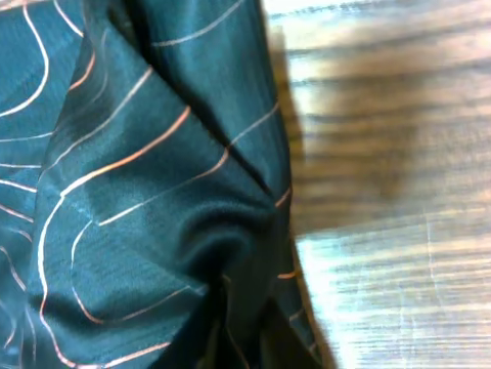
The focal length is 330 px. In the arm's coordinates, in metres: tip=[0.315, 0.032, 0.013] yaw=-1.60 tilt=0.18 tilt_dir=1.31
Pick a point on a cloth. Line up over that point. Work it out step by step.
Cloth: pixel (138, 174)
Going straight down, the gripper lands at: (247, 264)
Gap right in the picture: about -0.031 m
Gap up in the picture: about 0.034 m
Picture right, in the arm's axes = (cos(yaw), sin(yaw)) = (cos(-1.60), sin(-1.60)) = (-0.029, -1.000)
Picture up, in the arm's axes = (-sin(yaw), cos(yaw)) = (1.000, -0.029)
Move = gap right * picture right + gap up * picture up = -0.031 * (-0.029, -1.000) + 0.034 * (1.000, -0.029) = (0.035, 0.030) m
Goal = tip + move = (0.315, 0.032) + (0.035, 0.030) = (0.350, 0.062) m
Length of the move = sqrt(0.035^2 + 0.030^2) = 0.046 m
Lined up to begin with (within 0.02 m)? 0.046 >= 0.02, so no
